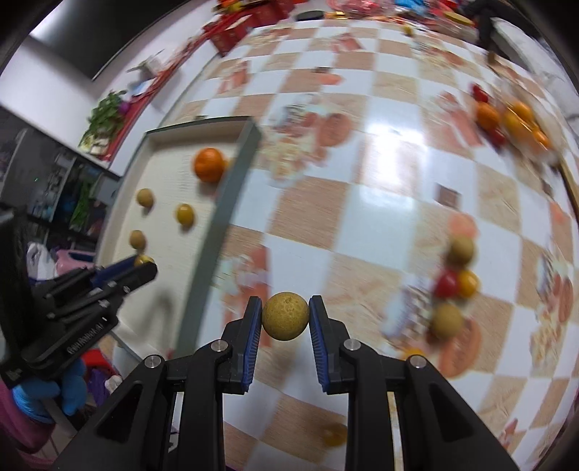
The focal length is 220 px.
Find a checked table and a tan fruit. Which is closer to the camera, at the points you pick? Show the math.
Checked table: pixel (380, 203), depth ≈ 18.1 cm
Tan fruit: pixel (285, 316), depth ≈ 10.5 cm
Comparison: 10.5 < 18.1
Answer: tan fruit
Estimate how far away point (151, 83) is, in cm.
109.0
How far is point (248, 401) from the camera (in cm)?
17.4
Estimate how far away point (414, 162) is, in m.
0.177
